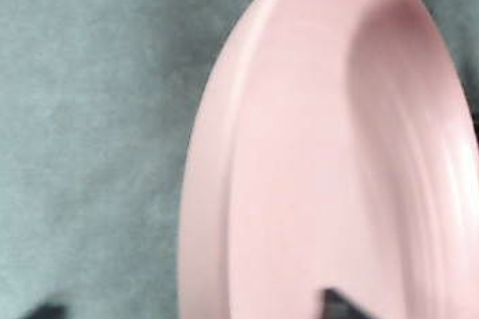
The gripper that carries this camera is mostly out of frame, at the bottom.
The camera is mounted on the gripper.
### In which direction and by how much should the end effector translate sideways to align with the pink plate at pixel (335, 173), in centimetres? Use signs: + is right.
+5.0

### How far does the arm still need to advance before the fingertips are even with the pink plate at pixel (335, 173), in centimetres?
10.6

